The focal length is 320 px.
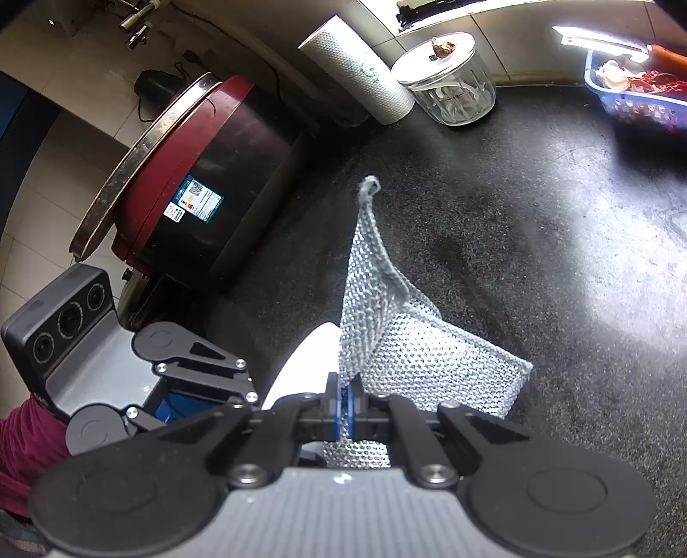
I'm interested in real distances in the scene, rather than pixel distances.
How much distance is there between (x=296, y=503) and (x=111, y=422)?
15.2cm

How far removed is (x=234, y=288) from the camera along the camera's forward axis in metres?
0.527

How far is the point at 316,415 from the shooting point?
9.4 cm

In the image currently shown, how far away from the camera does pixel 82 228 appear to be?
324 millimetres

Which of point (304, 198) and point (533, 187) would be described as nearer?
point (533, 187)

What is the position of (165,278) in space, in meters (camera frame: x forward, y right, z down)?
(0.652, -0.411, -0.053)

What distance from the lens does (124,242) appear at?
1.316ft

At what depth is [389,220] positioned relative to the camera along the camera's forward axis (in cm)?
32.2

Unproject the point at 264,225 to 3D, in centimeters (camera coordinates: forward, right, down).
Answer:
(49.8, -13.0, -12.4)

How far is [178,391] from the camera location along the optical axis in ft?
0.579

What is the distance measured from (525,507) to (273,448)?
2.14 inches

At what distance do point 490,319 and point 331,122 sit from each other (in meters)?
0.496

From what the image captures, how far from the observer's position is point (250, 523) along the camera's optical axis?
0.040 m

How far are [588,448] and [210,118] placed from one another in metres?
0.534

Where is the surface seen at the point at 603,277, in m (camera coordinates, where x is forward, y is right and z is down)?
(0.152, 0.164, -0.016)

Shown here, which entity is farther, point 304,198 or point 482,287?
point 304,198

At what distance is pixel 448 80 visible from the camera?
244mm

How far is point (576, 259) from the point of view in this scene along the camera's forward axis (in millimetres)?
170

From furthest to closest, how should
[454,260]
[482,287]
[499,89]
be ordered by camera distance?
[499,89] > [454,260] > [482,287]

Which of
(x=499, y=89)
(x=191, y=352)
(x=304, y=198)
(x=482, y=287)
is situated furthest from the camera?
(x=304, y=198)

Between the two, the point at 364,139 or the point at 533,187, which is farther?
the point at 364,139

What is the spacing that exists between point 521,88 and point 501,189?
16.1cm

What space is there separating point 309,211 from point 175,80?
51.4 centimetres
